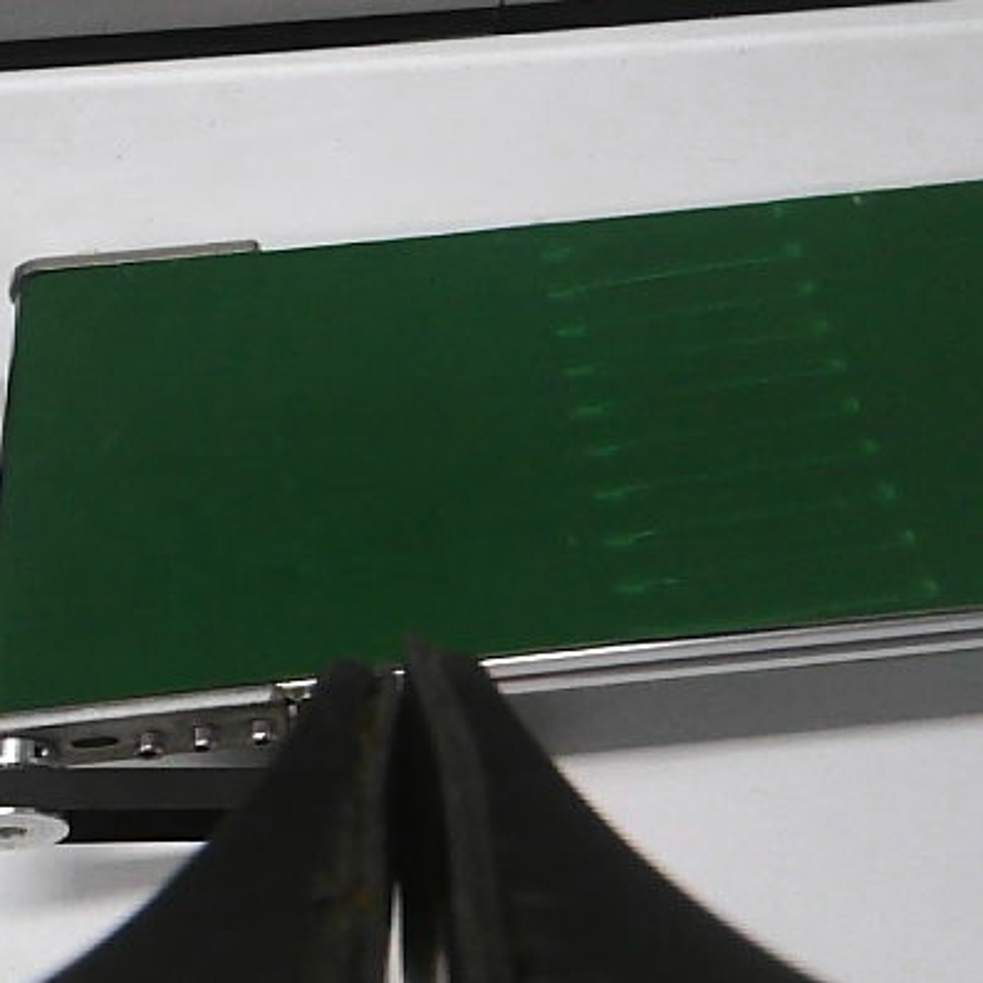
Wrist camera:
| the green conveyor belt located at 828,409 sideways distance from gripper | Right 12.8 centimeters. |
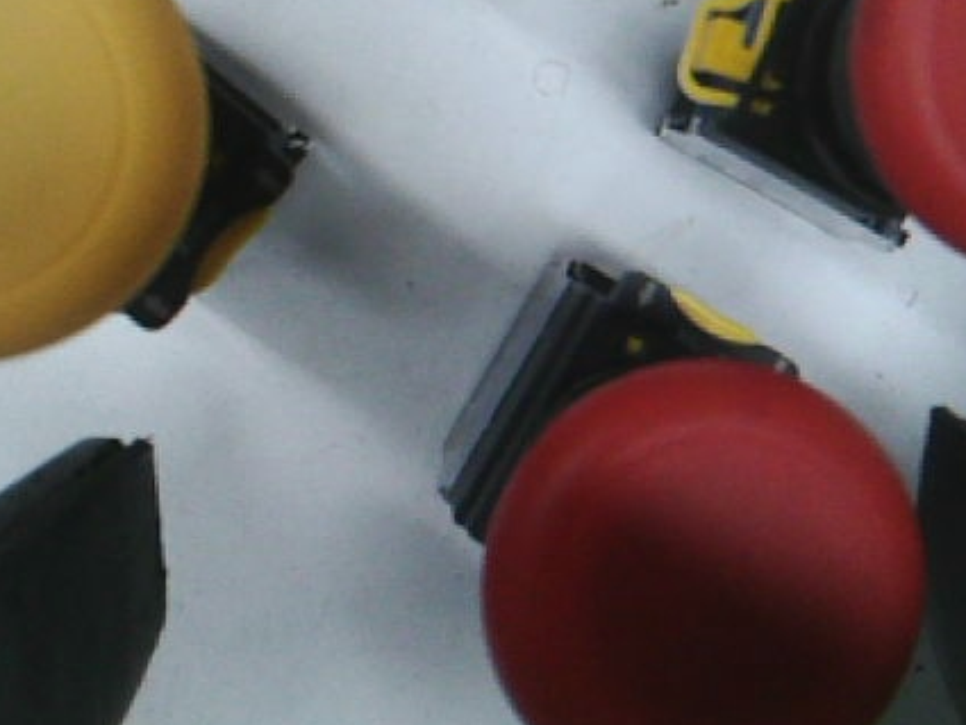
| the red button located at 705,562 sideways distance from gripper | Right 1.4 centimeters. |
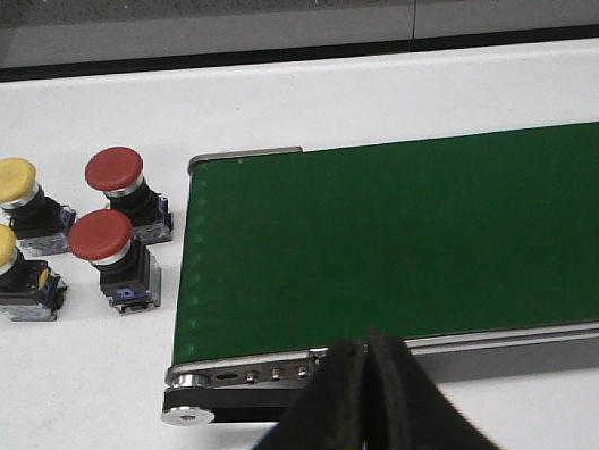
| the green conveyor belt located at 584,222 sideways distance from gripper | Right 14.2 centimeters. |
